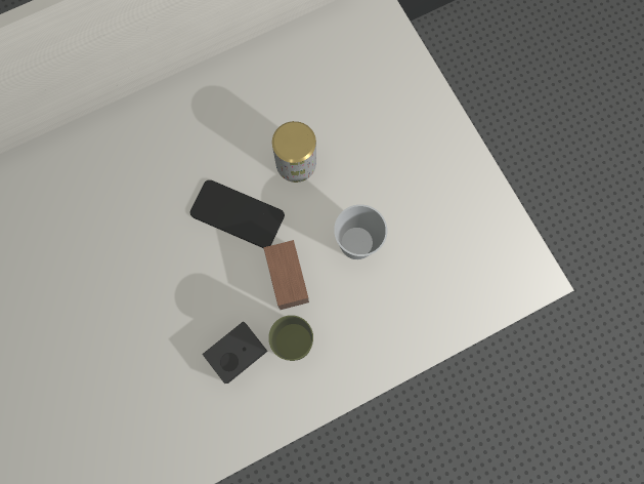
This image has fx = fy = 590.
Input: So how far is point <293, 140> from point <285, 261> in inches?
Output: 7.9 inches
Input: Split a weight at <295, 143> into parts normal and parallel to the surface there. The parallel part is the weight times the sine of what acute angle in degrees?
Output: 0 deg
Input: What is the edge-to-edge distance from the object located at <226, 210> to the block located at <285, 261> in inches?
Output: 0.4 inches
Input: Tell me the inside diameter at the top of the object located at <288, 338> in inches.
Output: 2.6 inches
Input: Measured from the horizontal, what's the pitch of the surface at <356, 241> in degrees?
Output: 0 deg
